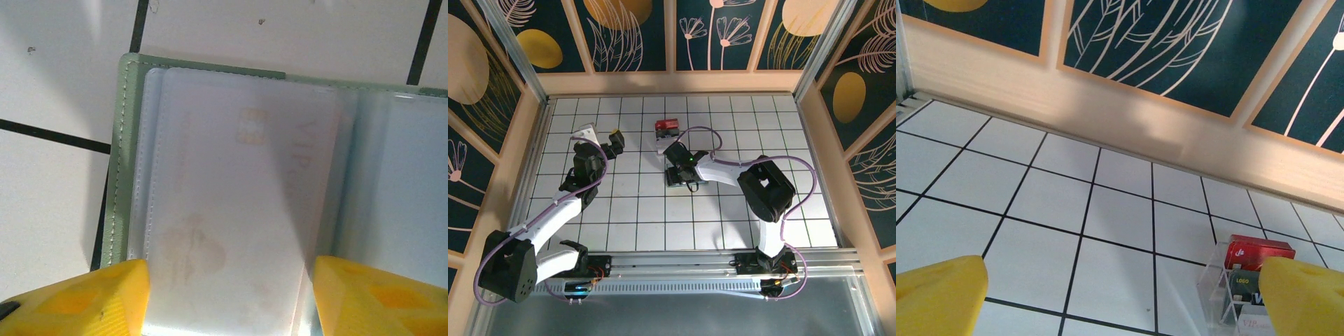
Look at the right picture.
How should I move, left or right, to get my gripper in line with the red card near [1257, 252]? right
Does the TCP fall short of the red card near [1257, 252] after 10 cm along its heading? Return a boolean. True
